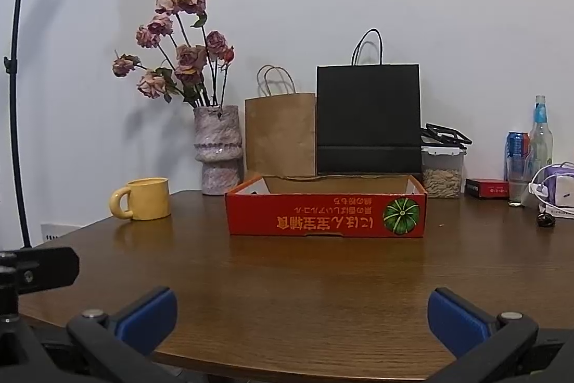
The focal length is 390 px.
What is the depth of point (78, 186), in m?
1.284
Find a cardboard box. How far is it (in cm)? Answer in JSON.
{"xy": [327, 205], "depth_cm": 61.0}
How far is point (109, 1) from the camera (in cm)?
112.0
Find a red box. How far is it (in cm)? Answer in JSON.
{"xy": [483, 188], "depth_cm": 87.2}
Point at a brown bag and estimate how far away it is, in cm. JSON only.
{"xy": [278, 120], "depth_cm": 101.0}
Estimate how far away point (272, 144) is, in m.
1.018
